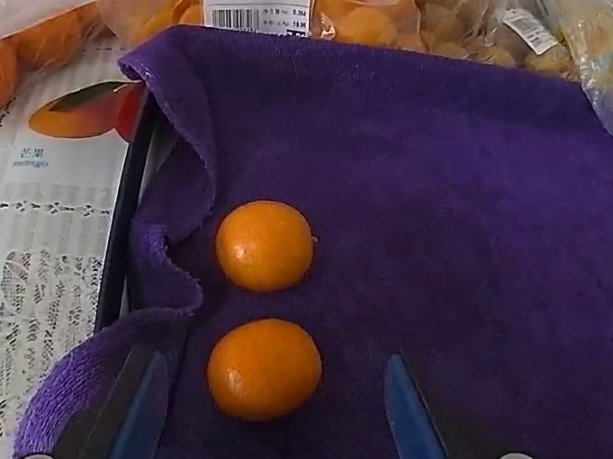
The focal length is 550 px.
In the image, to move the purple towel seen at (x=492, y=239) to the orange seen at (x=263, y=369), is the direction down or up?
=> down
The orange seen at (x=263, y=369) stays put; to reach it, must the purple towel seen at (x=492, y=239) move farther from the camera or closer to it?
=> closer
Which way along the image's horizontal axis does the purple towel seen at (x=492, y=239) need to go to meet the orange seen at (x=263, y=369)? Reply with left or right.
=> left
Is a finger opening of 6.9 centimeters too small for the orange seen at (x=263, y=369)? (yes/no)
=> no
